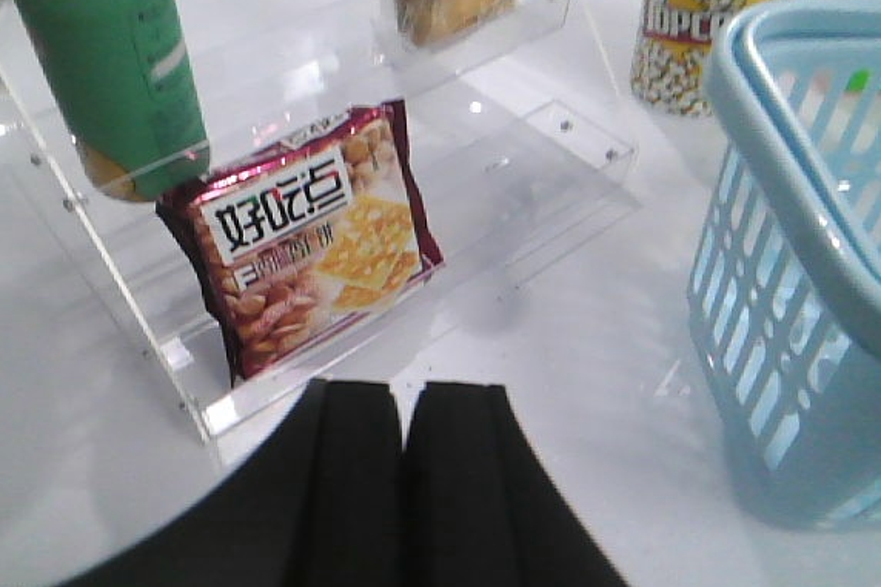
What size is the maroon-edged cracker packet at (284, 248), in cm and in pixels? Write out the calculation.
Actual size: about 13.5 cm
Opposite edges: (202, 287), (417, 186)
Apparent size = sqrt((417 - 202)^2 + (287 - 186)^2) = 238 px
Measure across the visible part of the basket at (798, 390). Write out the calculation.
Actual size: about 25.3 cm
Opposite edges: (793, 0), (793, 524)
Apparent size = 524 - 0 = 524 px
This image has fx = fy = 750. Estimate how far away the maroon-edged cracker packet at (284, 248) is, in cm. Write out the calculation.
Distance from the camera = focal length * actual size / apparent size = 750 * 13.5 / 238 = 42.5 cm
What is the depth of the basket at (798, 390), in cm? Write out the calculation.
Distance from the camera = focal length * actual size / apparent size = 750 * 25.3 / 524 = 36.2 cm
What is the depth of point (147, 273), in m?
0.494
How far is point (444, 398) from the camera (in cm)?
10.8
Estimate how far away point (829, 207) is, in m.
0.270
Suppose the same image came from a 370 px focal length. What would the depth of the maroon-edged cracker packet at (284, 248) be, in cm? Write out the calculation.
Distance from the camera = focal length * actual size / apparent size = 370 * 13.5 / 238 = 21.0 cm
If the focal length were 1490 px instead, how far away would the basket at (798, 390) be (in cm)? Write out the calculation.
Distance from the camera = focal length * actual size / apparent size = 1490 * 25.3 / 524 = 71.9 cm
